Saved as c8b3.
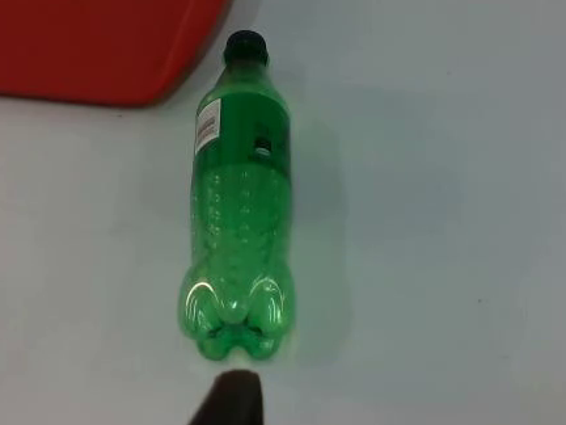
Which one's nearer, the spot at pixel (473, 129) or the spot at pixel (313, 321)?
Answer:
The spot at pixel (313, 321) is nearer.
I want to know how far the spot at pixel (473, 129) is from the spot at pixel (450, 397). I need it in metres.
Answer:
About 0.205 meters.
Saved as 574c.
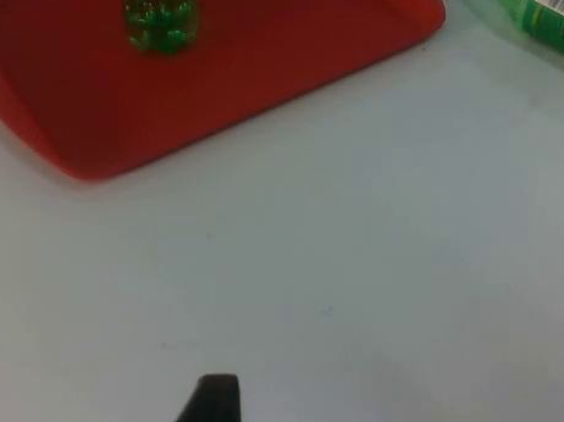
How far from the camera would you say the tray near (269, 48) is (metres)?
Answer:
Depth: 0.619 meters.
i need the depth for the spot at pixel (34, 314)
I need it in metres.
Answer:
The camera is 0.454 meters from the spot at pixel (34, 314).
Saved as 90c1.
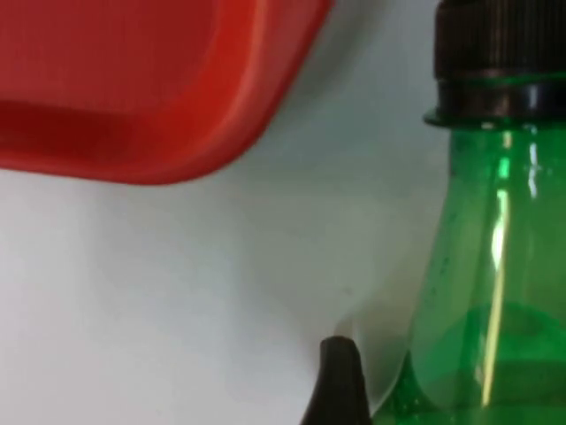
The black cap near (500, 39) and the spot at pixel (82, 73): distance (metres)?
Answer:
They're about 0.076 meters apart.
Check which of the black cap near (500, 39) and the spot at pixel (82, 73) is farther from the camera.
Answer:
The spot at pixel (82, 73) is further.
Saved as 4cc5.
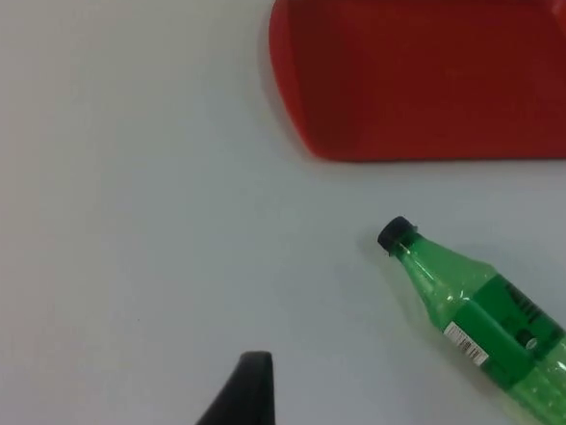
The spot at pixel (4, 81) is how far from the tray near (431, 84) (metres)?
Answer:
Close to 0.407 meters.
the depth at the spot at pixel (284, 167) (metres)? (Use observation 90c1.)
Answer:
Looks like 0.115 meters.
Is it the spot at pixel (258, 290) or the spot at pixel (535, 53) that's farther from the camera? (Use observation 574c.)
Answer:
My answer is the spot at pixel (535, 53).
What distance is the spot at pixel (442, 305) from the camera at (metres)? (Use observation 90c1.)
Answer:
The spot at pixel (442, 305) sits about 0.113 meters away.
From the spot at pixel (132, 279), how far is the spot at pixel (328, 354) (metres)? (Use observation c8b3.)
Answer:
My estimate is 0.126 meters.
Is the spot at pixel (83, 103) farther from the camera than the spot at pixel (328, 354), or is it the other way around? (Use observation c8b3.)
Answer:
The spot at pixel (83, 103) is the more distant one.
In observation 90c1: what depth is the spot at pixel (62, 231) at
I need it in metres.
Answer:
0.123 meters or so.
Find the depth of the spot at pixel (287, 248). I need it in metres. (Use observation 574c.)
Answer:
It's about 0.489 meters away.
